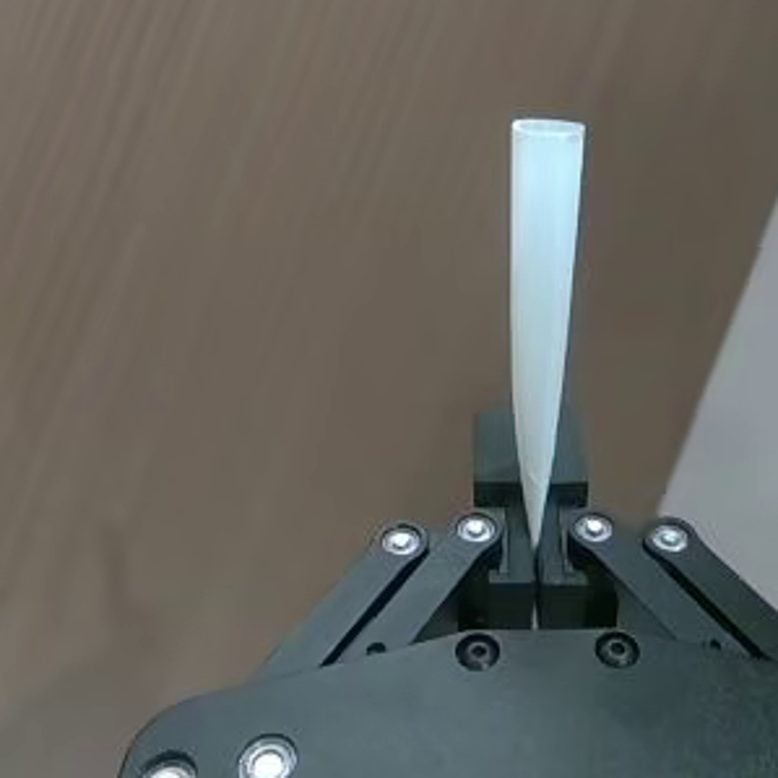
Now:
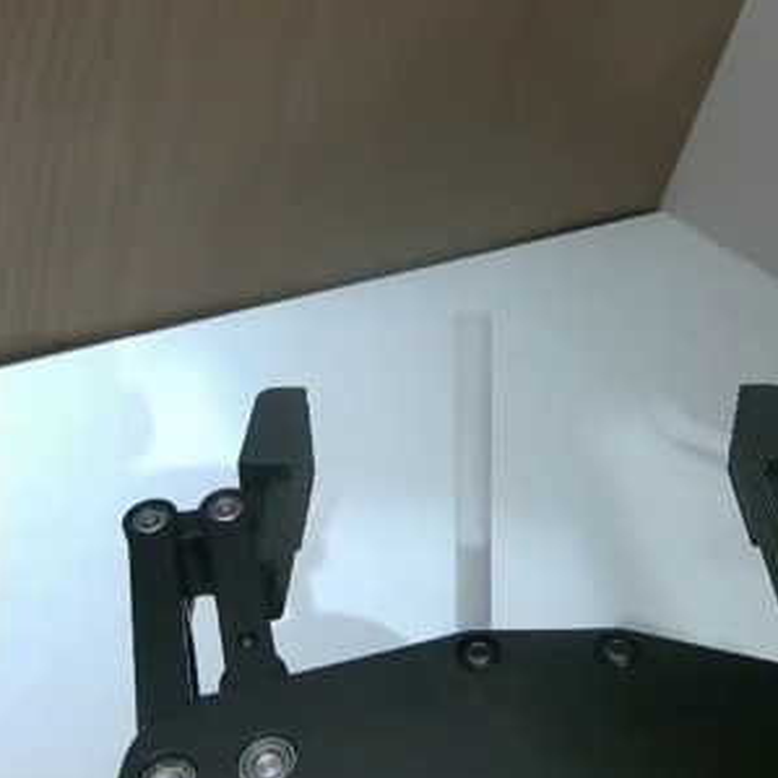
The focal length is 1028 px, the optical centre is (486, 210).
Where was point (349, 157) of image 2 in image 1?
hidden
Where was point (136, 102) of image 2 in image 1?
[14, 707]
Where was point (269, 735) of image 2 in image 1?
on the gripper
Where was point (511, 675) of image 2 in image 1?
on the gripper
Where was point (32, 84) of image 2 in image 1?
out of view
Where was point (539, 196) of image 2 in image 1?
hidden
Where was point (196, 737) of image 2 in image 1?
on the gripper
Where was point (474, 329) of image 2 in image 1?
out of view
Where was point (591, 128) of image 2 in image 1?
hidden
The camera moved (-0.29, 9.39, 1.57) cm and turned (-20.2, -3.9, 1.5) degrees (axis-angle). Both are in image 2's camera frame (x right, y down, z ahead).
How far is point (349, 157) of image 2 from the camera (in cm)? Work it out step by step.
In image 1: hidden, so can't triangulate
Depth ≈ 56.0 cm
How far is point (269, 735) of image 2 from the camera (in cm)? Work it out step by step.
In image 1: it moves with the camera, so can't triangulate
Depth ≈ 12.7 cm
